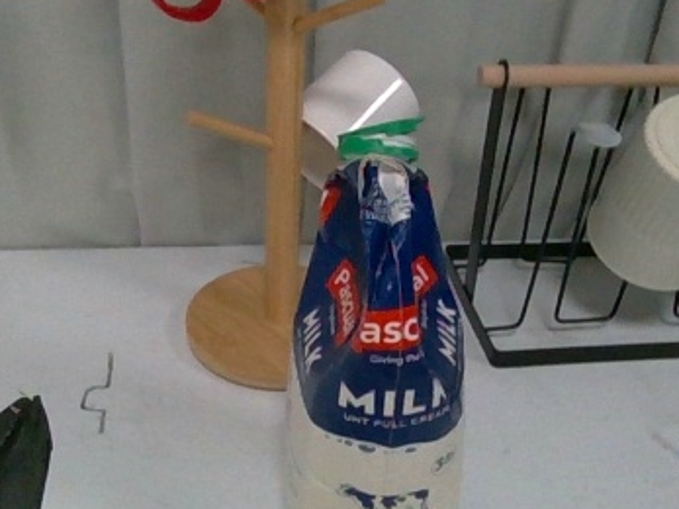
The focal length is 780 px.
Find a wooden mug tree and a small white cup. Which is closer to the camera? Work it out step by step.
Wooden mug tree: pixel (237, 322), depth ~ 51.7 cm
Small white cup: pixel (359, 92), depth ~ 46.6 cm
Compare the depths: 46.6 < 51.7
Answer: small white cup
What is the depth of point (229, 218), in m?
0.605
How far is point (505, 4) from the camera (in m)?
0.513
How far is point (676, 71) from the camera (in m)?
0.477
